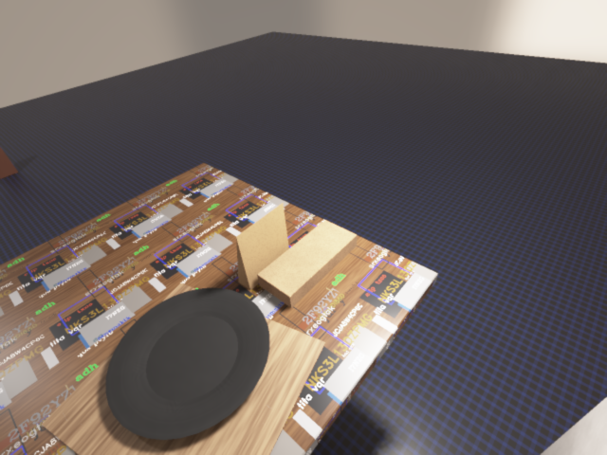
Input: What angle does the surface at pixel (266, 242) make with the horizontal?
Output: 90°
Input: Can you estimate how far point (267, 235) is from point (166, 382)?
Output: 274 mm
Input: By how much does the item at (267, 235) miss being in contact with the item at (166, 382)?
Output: 24 mm
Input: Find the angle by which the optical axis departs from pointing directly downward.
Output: 50°
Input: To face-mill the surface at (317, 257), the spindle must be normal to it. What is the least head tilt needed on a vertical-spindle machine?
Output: 0°
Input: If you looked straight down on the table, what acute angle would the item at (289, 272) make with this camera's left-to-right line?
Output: 49°
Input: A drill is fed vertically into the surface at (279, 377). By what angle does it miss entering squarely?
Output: 0°
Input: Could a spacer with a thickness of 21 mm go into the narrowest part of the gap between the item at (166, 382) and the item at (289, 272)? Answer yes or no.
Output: yes
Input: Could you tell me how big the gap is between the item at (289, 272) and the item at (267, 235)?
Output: 6 mm
